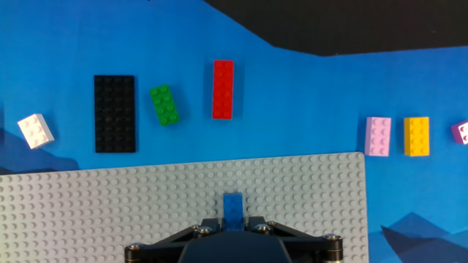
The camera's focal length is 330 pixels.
Q1. Rejecting the object shown lower in the frame, which of the pink brick at (379, 124) or the long thin red plastic brick at (223, 82) would be chosen?
A1. the long thin red plastic brick

Q2. In the camera image, is it false that the pink brick at (379, 124) isn't on the long thin red plastic brick at (223, 82)'s right?
A2. yes

Q3. If the robot must leave behind whichever item appears nearer the top of the photo, which of the long thin red plastic brick at (223, 82) or the pink brick at (379, 124) does it take?
A3. the pink brick

Q4. If the long thin red plastic brick at (223, 82) had been mistakenly moved to exactly where the pink brick at (379, 124) is, which way would it need to go back in the image, left or right?
A4. left

